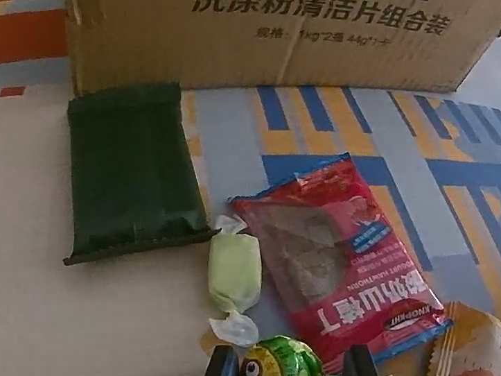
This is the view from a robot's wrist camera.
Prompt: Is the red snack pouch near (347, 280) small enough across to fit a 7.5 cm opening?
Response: yes

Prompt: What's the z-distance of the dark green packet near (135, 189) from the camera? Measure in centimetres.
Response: approx. 14.4 cm

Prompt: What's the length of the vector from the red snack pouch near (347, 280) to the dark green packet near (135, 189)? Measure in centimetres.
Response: approx. 8.1 cm

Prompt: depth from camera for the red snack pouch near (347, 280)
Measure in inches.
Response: approx. 5.6 in

